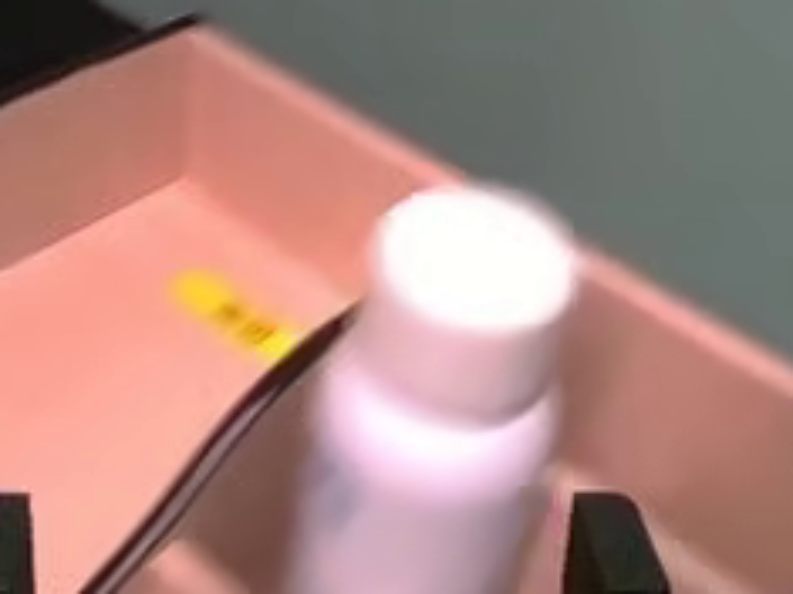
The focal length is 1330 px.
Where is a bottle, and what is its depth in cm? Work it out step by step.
Position in the image: (436, 443)
Edges: (310, 447), (546, 488)
Apparent size = sqrt((546 - 310)**2 + (488 - 447)**2) = 240 px
True size ~ 4.3 cm
Depth = focal length * true size / apparent size = 1330 * 4.3 / 240 = 23.8 cm
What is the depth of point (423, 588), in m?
0.241
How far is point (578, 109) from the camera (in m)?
0.500
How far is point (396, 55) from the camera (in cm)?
55.8
